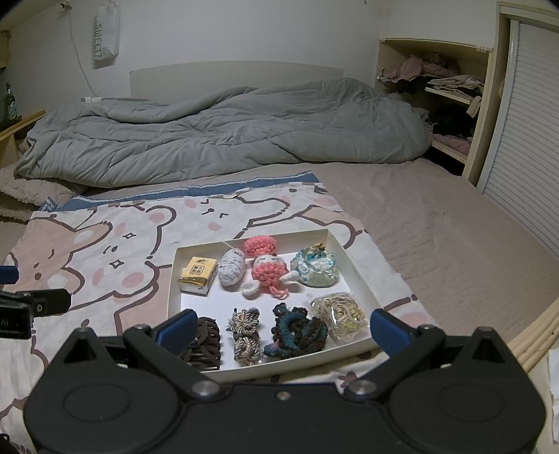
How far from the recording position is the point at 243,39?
1151mm

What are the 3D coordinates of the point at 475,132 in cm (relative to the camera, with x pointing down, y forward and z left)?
(-41.2, 83.6, -80.6)

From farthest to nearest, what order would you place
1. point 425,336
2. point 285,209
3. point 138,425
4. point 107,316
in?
point 285,209 > point 107,316 > point 425,336 > point 138,425

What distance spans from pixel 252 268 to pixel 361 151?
0.802 m

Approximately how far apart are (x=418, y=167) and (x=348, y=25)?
37.97 inches

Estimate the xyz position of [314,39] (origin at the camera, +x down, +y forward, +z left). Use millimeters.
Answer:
(-1066, 1227, -185)

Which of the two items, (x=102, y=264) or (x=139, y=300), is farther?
(x=102, y=264)

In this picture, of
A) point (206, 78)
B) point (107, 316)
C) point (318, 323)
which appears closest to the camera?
point (318, 323)

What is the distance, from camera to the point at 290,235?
55.1 centimetres

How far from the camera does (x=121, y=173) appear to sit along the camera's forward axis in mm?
820

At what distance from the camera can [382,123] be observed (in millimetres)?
1102

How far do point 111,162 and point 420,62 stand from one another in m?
1.596

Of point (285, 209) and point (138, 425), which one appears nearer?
point (138, 425)

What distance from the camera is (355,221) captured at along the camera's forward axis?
2.027ft

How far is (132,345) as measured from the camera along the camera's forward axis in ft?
0.228

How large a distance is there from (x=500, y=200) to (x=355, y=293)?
0.882m

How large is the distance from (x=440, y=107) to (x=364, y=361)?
4.911ft

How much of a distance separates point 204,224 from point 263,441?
2.122 ft

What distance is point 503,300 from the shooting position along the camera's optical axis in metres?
0.442

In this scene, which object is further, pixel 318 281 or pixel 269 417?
pixel 318 281

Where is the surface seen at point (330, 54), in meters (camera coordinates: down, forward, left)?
(-1.012, 1.295, -0.286)

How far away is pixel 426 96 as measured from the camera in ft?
4.047

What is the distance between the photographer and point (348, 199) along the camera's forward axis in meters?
0.793
